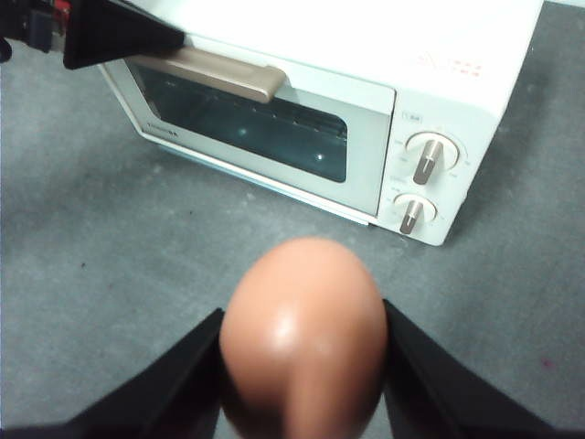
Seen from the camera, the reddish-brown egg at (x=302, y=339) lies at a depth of 0.082 metres.
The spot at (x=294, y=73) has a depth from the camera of 0.290 metres.
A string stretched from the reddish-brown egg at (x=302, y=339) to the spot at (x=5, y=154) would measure 0.591 metres.
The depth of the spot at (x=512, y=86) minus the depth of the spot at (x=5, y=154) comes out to -0.274 metres.
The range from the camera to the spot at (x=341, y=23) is 0.290 metres.
